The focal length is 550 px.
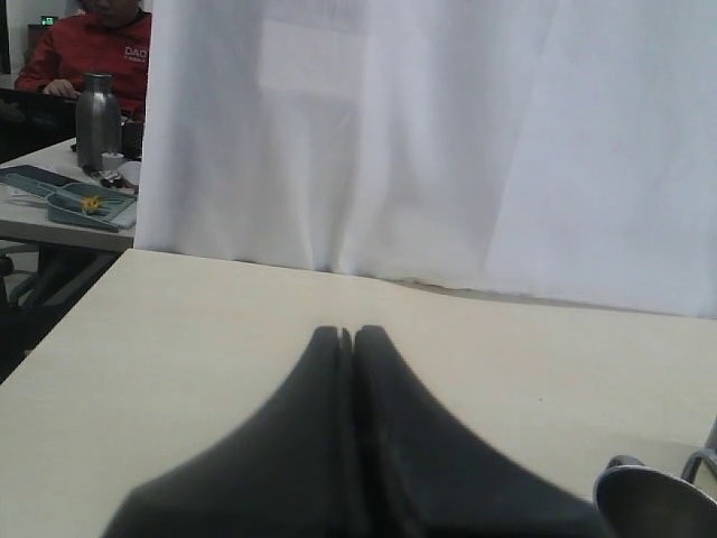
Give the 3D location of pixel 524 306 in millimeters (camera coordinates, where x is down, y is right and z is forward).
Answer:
(77, 210, 686)

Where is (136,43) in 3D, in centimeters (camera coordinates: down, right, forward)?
(-67.1, -73.3, 185.9)

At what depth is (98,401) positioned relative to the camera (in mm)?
414

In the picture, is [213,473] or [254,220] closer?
[213,473]

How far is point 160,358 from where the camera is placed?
47.6 centimetres

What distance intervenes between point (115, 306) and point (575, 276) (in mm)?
525

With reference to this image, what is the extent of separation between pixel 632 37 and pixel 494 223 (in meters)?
0.238

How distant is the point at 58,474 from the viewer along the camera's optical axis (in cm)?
34.8

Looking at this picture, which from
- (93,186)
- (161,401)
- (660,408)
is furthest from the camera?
(93,186)

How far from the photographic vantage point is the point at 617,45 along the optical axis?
58.1 cm

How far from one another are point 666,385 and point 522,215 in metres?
0.228

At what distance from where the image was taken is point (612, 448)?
457mm

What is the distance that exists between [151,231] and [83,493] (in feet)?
1.191

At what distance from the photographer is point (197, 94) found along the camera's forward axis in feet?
1.956

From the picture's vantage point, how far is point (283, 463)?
6.5cm

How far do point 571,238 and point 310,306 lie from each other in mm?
323

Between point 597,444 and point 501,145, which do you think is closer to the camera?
point 597,444

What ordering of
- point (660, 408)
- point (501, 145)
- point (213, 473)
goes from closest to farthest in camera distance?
1. point (213, 473)
2. point (660, 408)
3. point (501, 145)

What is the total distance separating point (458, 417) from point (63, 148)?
915 millimetres

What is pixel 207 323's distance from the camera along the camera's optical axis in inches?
21.08

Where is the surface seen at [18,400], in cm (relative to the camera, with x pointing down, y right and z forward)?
(11.3, -24.3, 40.2)

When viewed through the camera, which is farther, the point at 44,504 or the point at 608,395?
the point at 608,395

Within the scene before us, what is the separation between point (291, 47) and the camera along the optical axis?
576mm
